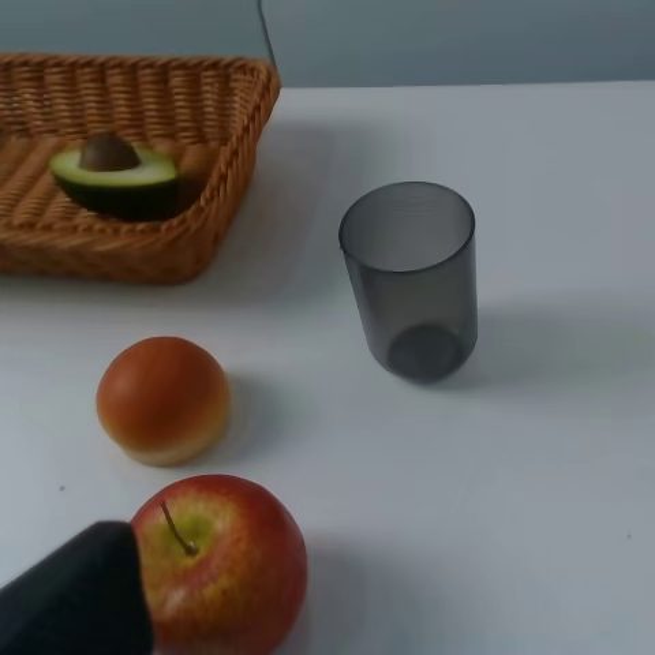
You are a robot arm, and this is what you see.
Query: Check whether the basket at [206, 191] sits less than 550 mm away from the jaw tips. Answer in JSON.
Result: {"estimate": true}
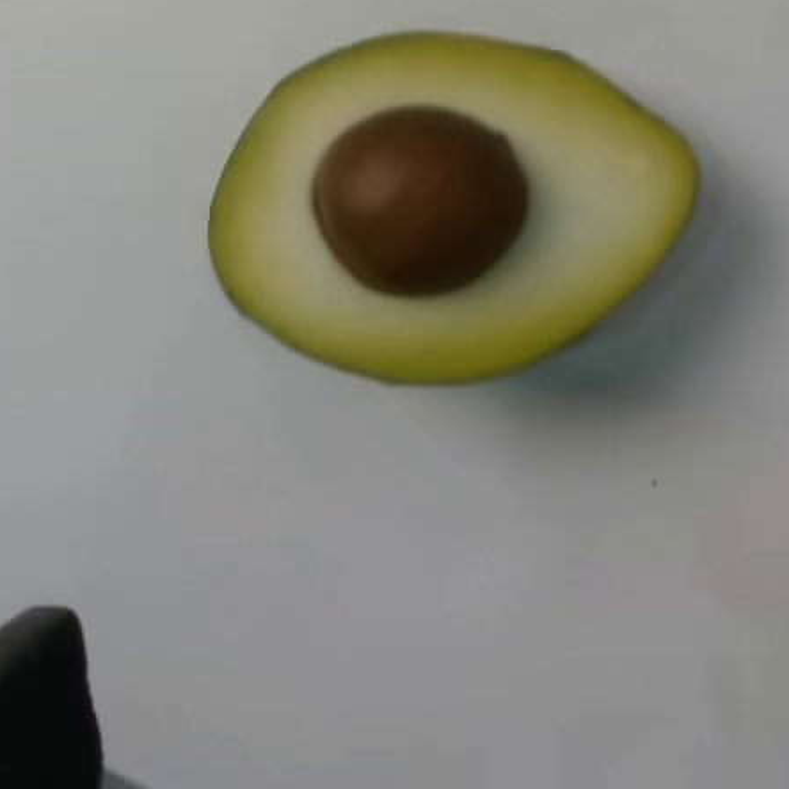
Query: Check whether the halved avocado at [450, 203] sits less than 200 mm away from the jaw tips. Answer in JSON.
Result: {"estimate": true}
